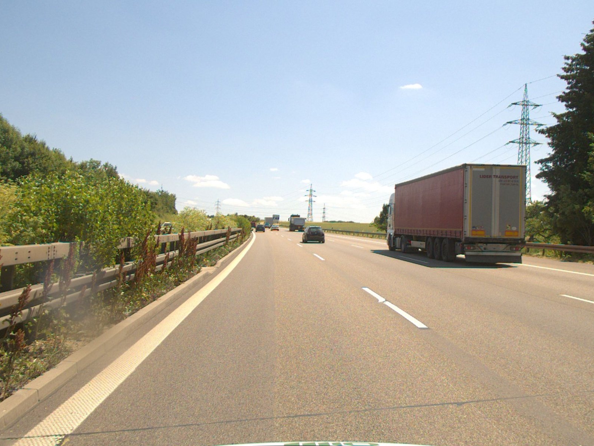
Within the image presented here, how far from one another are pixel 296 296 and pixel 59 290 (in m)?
7.13

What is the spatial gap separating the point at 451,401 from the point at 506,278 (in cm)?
1425

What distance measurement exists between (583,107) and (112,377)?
128 feet

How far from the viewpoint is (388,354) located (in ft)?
24.2

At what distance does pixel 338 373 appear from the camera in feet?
21.0

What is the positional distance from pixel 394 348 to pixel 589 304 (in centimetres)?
777

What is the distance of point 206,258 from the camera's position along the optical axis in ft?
74.5

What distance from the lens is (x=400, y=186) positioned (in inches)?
1431

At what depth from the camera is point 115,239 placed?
8.87 meters

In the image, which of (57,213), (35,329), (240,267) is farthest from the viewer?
(240,267)

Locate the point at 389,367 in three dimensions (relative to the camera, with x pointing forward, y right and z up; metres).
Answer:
(6.62, 1.03, -1.52)

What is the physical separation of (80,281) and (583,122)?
3776cm

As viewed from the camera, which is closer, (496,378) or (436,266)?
(496,378)

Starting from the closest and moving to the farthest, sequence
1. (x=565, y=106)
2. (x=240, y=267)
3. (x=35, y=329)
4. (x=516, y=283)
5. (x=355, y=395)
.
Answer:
(x=355, y=395) < (x=35, y=329) < (x=516, y=283) < (x=240, y=267) < (x=565, y=106)

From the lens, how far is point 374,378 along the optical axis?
6137mm

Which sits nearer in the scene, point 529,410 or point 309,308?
point 529,410

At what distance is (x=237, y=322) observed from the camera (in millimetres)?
9655

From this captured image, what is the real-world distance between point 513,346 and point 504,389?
223 centimetres

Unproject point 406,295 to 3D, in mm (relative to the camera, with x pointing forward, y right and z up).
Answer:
(13971, 2553, -1601)

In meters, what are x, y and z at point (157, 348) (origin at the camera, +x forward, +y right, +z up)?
(7.60, -1.76, -1.51)

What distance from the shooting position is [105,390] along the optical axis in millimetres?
5596

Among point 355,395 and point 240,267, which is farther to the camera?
point 240,267

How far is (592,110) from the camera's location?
125 ft
